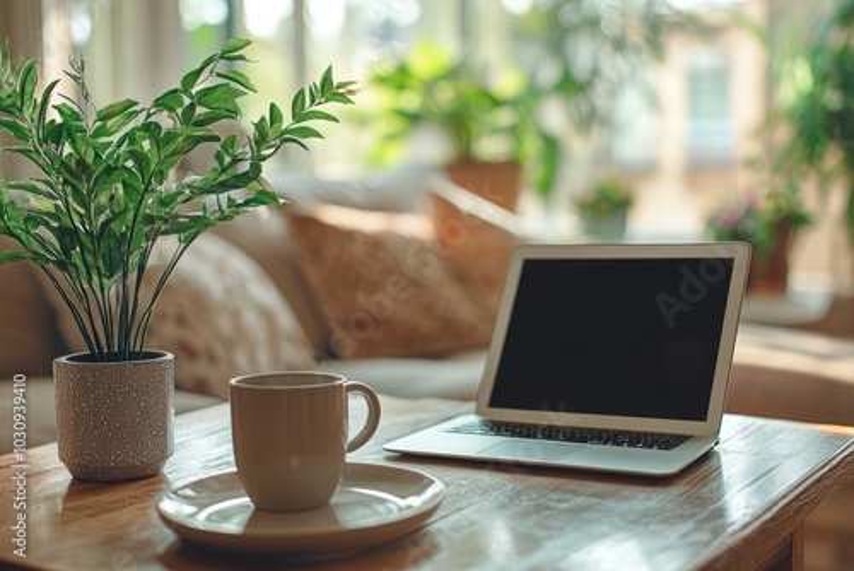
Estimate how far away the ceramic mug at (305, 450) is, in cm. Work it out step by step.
Endpoints: (230, 416), (380, 416)
True size ≈ 11.8 cm
Apparent size = 380 - 230 = 150 px
Focal length ≈ 1110 px
Depth = focal length * true size / apparent size = 1110 * 11.8 / 150 = 87.3 cm
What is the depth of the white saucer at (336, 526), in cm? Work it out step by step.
Endpoints: (160, 517), (443, 497)
True size ≈ 22.2 cm
Apparent size = sqrt((443 - 160)^2 + (517 - 497)^2) = 284 px
Depth = focal length * true size / apparent size = 1110 * 22.2 / 284 = 86.8 cm
